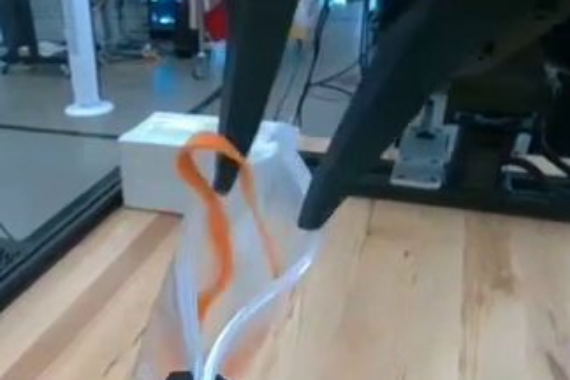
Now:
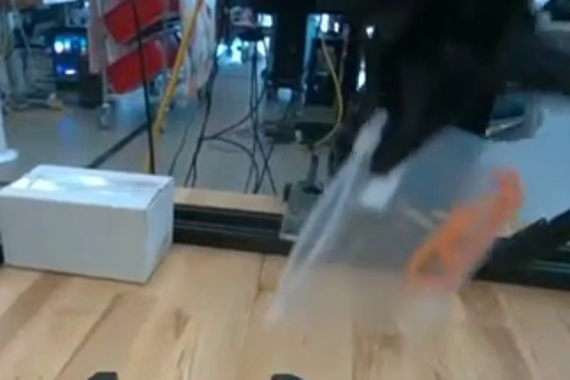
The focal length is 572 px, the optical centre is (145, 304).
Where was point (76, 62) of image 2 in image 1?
[173, 10]
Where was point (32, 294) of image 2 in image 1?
[150, 233]
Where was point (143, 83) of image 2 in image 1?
hidden
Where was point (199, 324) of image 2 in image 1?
[310, 263]
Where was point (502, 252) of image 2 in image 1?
out of view
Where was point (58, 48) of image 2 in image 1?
out of view
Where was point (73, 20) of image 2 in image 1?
out of view
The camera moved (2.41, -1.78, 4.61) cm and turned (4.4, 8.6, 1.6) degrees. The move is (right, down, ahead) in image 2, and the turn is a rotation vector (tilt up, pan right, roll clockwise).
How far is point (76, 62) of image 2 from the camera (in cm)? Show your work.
Match in image 1: (173, 10)
Lens distortion: small
With the camera's turn undone = (173, 10) rotated by (-4.4, -8.6, -1.6) degrees = (80, 63)
Parallax in x = 80 - 76 = 4 px, too small to triangulate
Depth by eye ≈ 432.2 cm
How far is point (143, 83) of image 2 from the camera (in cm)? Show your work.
Match in image 1: hidden, so can't triangulate
Depth by eye ≈ 343.1 cm
